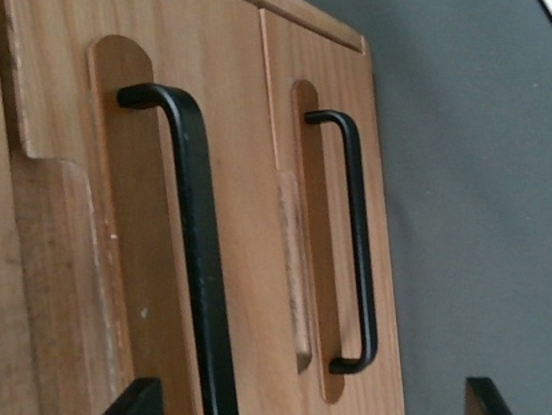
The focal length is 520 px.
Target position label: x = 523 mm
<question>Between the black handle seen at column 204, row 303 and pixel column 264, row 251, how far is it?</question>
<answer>Straight-line distance, pixel column 264, row 251 to the black handle seen at column 204, row 303: 8 cm.</answer>
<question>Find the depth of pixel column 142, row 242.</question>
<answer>From the lens, pixel column 142, row 242 is about 20 cm away.</answer>
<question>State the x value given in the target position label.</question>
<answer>523 mm</answer>
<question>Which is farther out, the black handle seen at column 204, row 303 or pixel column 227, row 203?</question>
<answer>Of the pair the black handle seen at column 204, row 303 and pixel column 227, row 203, the one farther out is pixel column 227, row 203.</answer>
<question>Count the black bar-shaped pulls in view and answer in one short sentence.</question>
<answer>There are two black bar-shaped pulls.</answer>
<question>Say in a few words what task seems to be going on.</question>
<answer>Possibly opening a cabinet or drawer</answer>
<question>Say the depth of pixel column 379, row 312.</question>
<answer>Along the camera's viewing axis, pixel column 379, row 312 is 40 cm out.</answer>
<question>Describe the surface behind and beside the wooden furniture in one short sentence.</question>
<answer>It is a plain, dull grey surface.</answer>
